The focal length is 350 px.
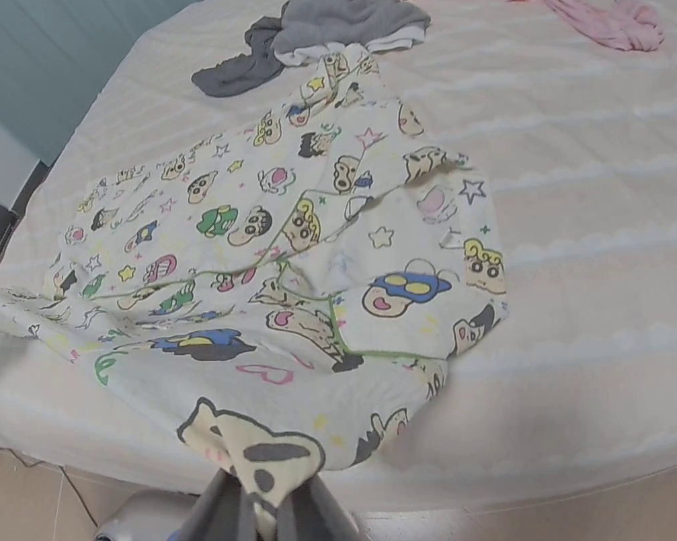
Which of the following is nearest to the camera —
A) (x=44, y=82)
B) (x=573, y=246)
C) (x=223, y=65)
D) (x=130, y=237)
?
(x=573, y=246)

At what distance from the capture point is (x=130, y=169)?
49.1cm

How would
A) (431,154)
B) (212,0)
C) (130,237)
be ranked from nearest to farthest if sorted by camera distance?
(431,154)
(130,237)
(212,0)

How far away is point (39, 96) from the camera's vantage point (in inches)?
55.41

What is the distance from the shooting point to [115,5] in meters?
1.152

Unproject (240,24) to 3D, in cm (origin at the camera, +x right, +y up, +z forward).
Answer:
(-20.8, 59.5, 70.8)

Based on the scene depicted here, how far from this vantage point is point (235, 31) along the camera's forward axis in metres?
0.688

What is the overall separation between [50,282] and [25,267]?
165 millimetres

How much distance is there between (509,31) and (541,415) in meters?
0.473

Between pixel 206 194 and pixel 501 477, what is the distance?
408 mm

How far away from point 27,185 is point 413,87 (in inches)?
99.29

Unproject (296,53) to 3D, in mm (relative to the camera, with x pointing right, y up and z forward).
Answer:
(-51, 336, 486)

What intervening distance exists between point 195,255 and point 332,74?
0.963ft

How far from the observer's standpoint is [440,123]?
0.358 m

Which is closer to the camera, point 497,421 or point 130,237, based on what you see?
point 497,421

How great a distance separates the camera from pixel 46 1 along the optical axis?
1.006 metres

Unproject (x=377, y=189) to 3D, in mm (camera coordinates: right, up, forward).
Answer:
(37, 73, 318)

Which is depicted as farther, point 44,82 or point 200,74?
point 44,82

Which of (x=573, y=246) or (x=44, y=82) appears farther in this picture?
(x=44, y=82)

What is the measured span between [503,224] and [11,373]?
617 mm

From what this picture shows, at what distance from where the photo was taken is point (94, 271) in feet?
1.282

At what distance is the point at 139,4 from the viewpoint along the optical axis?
1.181m

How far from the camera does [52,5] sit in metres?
1.038
